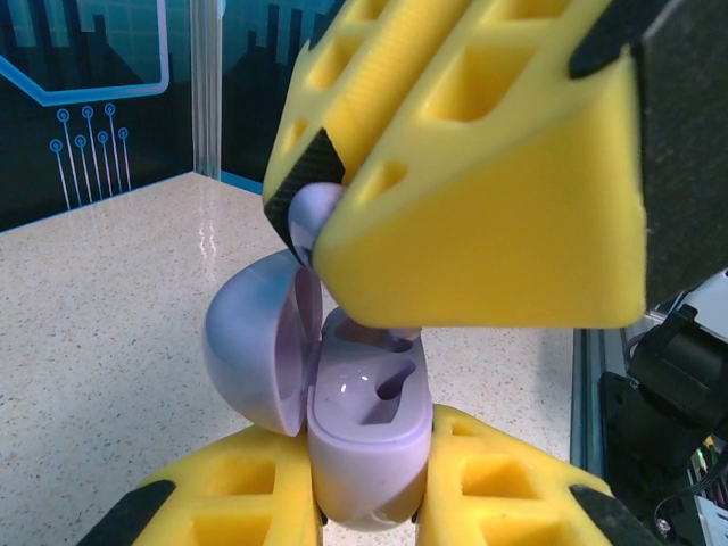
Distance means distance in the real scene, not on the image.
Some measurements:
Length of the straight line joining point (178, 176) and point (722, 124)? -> 86.7 centimetres
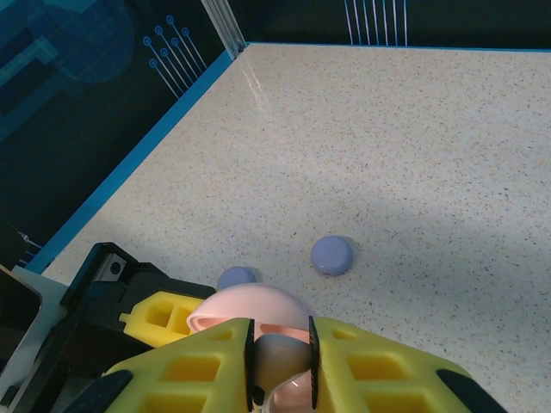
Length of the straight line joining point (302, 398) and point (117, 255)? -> 11.7 centimetres
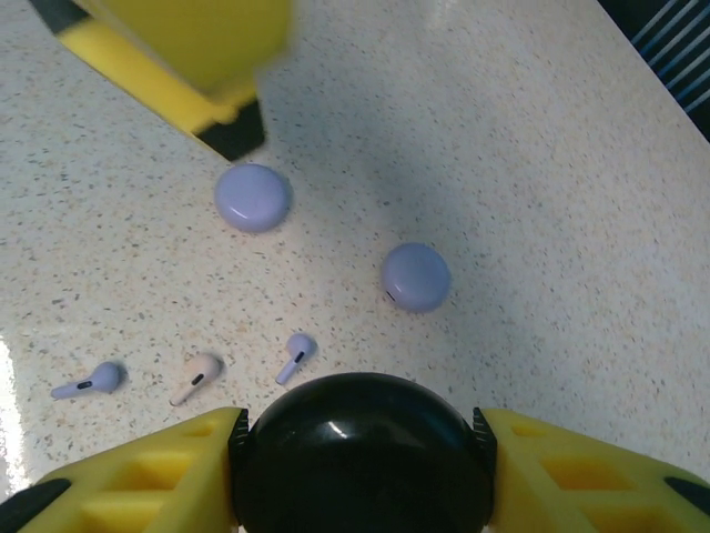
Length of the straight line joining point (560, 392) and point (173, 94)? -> 30.4 centimetres
